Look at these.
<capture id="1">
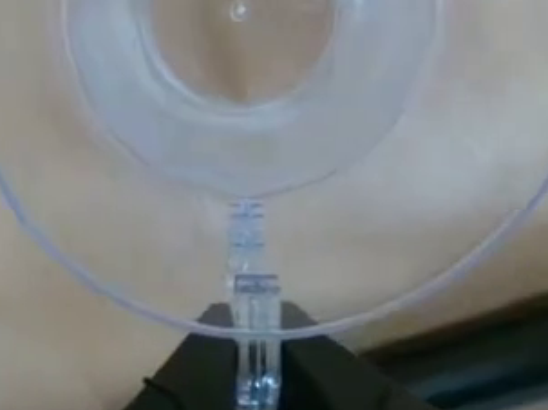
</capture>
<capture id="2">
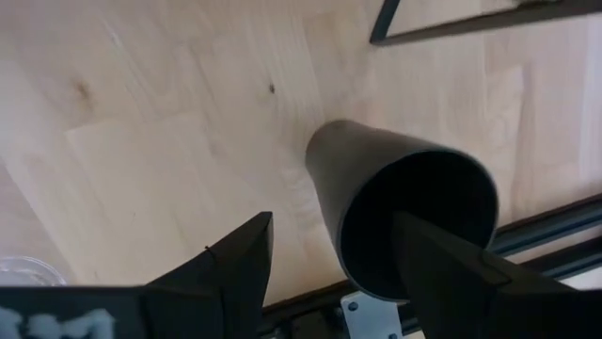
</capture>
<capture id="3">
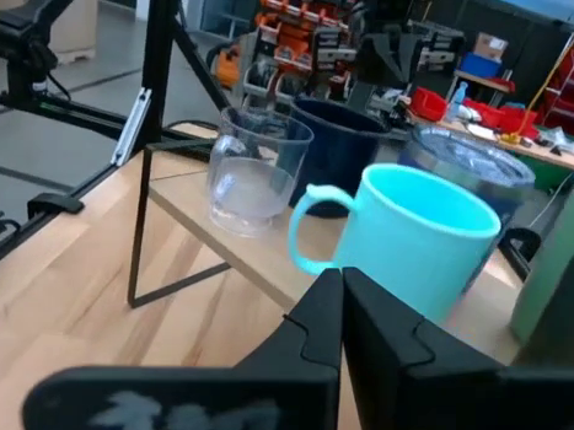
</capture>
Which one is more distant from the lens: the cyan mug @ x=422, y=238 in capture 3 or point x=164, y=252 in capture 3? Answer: point x=164, y=252 in capture 3
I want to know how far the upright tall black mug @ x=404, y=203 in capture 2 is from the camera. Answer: around 18.3 cm
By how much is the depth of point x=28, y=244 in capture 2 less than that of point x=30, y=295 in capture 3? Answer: 16.5 cm
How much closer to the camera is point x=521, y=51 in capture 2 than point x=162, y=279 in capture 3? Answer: 21.1 cm
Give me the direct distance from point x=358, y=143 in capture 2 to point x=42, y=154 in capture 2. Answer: around 22.2 cm
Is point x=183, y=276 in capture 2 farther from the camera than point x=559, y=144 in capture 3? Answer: nope
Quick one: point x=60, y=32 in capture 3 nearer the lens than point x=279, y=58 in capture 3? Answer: nope
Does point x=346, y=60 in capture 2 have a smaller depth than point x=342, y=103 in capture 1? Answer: nope
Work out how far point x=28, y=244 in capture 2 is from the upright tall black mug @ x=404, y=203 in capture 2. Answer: around 28.0 cm
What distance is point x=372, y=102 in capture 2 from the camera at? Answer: around 24.6 cm
